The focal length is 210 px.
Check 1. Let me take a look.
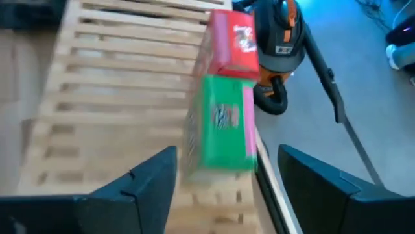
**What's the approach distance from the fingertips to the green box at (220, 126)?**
58 millimeters

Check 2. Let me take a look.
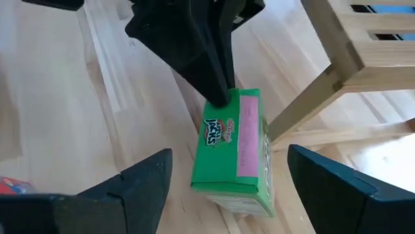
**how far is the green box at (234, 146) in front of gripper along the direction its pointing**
17 millimeters

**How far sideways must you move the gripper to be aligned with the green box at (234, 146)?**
3 millimeters to the right

